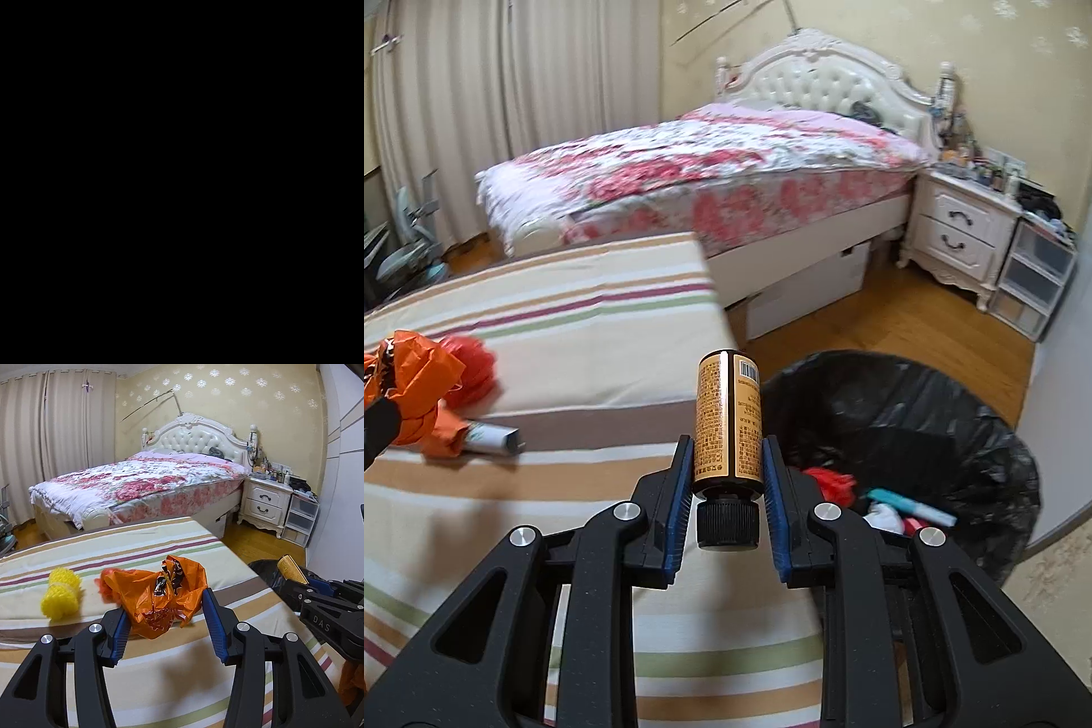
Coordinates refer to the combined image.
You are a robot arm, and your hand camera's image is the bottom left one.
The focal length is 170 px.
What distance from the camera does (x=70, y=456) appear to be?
6.696ft

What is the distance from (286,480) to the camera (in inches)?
60.33

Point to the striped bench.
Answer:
(3, 669)

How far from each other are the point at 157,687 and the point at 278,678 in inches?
4.79

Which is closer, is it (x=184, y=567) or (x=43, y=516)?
(x=184, y=567)

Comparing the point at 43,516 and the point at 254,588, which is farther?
the point at 43,516

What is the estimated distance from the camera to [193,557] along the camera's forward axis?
29.7cm

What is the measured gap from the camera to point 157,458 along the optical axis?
6.527 feet

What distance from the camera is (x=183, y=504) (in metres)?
0.912

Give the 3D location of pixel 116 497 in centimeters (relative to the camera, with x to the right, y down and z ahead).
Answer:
(-24.8, -18.8, 60.5)

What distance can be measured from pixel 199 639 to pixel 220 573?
0.119m

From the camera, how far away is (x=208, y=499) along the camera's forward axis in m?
1.136

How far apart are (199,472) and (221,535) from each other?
690 millimetres

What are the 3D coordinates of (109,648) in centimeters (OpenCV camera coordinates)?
(-3.3, 4.7, 6.4)

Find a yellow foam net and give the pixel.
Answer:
(62, 596)

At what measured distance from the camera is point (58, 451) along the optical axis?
183.3cm

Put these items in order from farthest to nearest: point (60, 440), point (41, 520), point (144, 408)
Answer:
point (144, 408) > point (60, 440) > point (41, 520)

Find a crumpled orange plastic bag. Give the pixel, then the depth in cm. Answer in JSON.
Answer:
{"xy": [163, 593], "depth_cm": 11.2}

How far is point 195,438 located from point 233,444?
0.534 metres

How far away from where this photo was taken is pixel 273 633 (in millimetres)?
171
